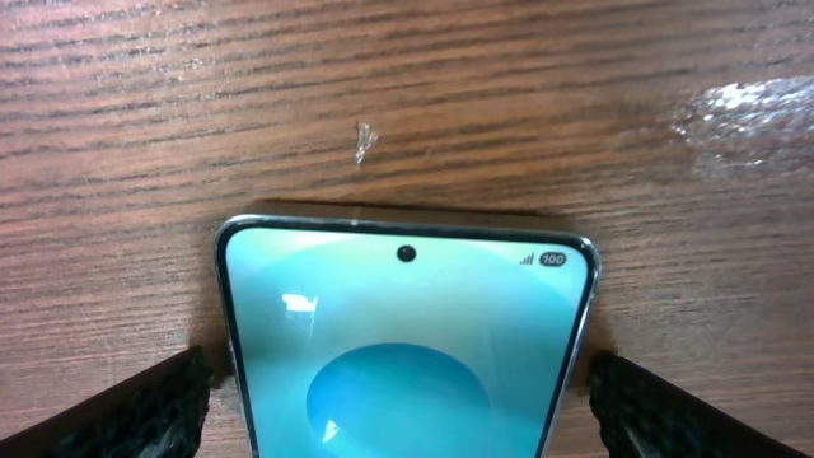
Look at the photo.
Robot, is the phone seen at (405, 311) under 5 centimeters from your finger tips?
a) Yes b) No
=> a)
